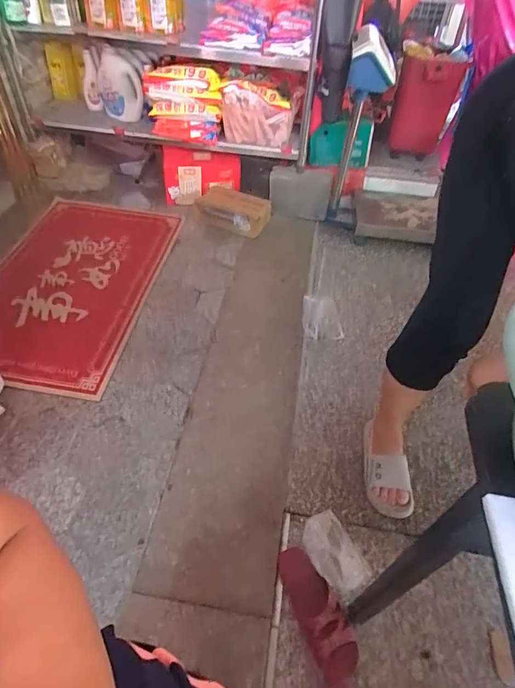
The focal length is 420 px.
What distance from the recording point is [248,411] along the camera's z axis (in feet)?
3.871

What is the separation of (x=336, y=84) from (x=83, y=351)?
127.6cm

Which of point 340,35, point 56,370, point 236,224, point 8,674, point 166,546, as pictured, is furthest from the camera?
point 236,224

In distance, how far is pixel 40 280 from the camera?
1577 mm

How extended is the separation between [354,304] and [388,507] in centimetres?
73.2

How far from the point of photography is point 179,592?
87.1cm

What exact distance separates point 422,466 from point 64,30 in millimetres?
2039

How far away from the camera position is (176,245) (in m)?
1.699

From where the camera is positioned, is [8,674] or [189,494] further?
[189,494]

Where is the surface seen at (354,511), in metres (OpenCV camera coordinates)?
(0.237, 0.409, 1.031)

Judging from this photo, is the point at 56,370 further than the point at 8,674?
Yes

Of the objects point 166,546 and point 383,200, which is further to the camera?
point 383,200

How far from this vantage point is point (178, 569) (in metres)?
0.895

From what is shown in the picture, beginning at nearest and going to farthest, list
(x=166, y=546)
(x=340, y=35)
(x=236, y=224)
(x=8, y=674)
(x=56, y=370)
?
(x=8, y=674)
(x=166, y=546)
(x=56, y=370)
(x=340, y=35)
(x=236, y=224)

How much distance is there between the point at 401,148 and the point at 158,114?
1040mm

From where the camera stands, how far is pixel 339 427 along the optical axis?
1.181 metres

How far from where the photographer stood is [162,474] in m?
1.033

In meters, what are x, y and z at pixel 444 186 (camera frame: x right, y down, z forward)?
(0.374, -0.315, 0.844)

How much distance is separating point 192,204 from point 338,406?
1.202 m

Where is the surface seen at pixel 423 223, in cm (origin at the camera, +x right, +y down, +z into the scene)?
(75.6, -55.1, 192.7)

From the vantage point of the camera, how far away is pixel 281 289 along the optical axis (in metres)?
1.523

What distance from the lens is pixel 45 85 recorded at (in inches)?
76.91

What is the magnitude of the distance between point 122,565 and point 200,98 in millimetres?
1566
